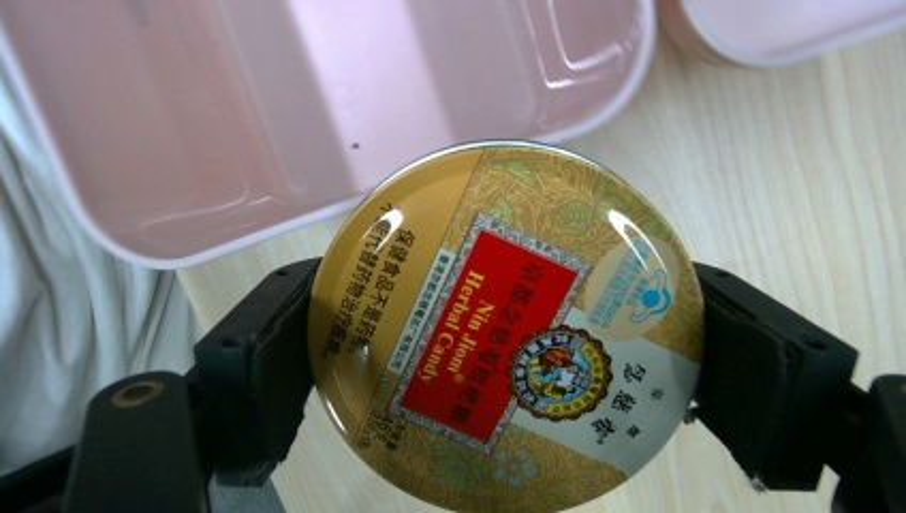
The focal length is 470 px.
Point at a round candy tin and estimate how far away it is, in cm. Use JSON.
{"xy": [505, 321], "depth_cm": 7.0}
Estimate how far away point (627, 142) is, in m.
0.240
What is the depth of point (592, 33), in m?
0.227
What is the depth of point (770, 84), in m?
0.233
